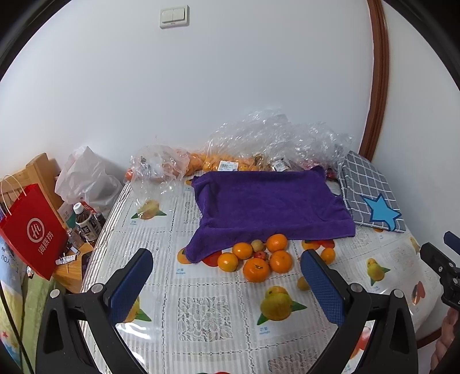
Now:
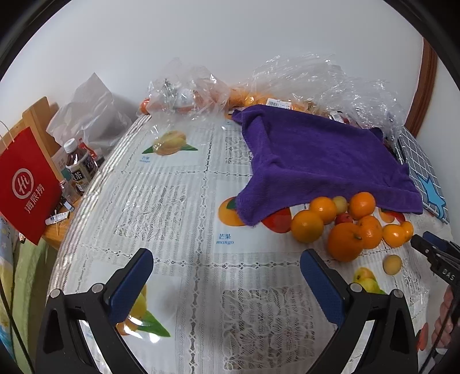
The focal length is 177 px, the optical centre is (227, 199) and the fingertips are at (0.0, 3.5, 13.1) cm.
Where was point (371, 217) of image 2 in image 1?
[281, 251]
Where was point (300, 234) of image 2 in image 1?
[224, 267]
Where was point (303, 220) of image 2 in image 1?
[224, 259]
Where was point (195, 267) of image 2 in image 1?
[164, 287]
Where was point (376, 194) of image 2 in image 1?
[295, 231]
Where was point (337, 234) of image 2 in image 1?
[246, 265]
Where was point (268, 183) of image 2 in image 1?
[203, 238]
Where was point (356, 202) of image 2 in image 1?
[270, 242]
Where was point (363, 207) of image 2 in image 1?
[275, 245]
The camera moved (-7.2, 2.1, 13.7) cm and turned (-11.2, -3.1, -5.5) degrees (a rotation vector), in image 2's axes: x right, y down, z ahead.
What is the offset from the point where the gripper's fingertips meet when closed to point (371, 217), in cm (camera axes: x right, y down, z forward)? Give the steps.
Match in image 1: (281, 251)
Lens distortion: too large to triangulate
Depth ≈ 16.1 cm
Right of the camera ≈ 17.5 cm
Down from the camera ≈ 2.1 cm
Offset = (right, down, depth) − fingertips = (17.5, 2.1, 16.1) − (0.0, 3.5, 13.1) = (17.5, -1.4, 3.0) cm
Between the fingers? no
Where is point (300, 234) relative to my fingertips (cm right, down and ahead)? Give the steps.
Match in image 1: (224, 267)
Lens distortion: too large to triangulate
Depth ≈ 16.0 cm
Right of the camera ≈ 7.2 cm
Down from the camera ≈ 3.4 cm
Offset = (right, down, depth) − fingertips = (7.2, 3.4, 16.0) − (0.0, 3.5, 13.1) = (7.2, -0.1, 2.9) cm
Between the fingers? no
